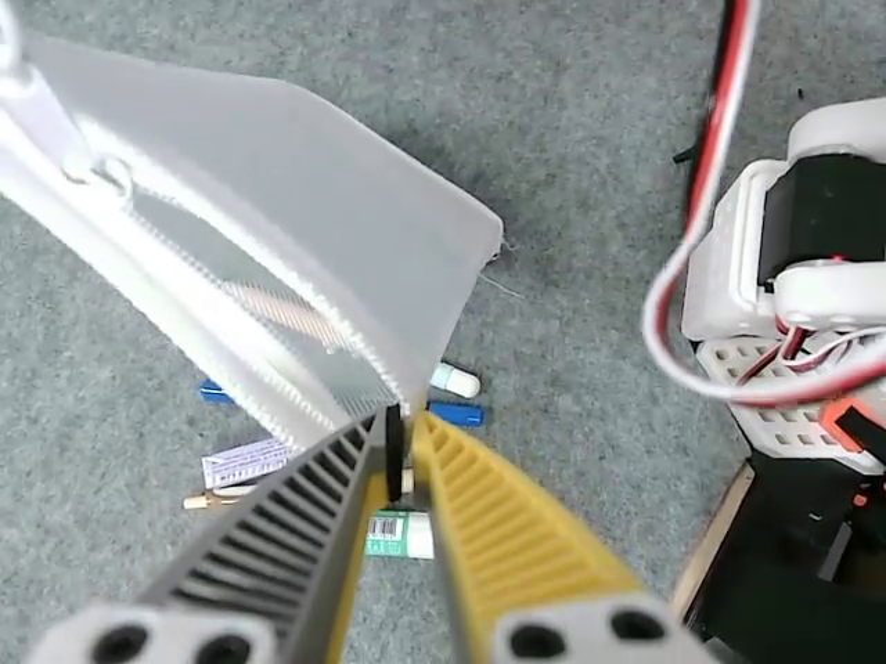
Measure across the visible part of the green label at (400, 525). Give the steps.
Actual size ≈ 2.0 cm
Endpoints: (399, 556), (402, 509)
Size in pixels = √((402 − 399)² + (556 − 509)²) = 47 px
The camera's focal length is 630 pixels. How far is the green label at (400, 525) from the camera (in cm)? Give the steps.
Distance from the camera = focal length × actual size ÷ size in pixels = 630 × 2.0 ÷ 47 = 26.8 cm
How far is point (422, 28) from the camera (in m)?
0.333
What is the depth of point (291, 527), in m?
0.094
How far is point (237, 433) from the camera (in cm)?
31.0
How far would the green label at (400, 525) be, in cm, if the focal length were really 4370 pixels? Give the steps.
Distance from the camera = focal length × actual size ÷ size in pixels = 4370 × 2.0 ÷ 47 = 186.0 cm
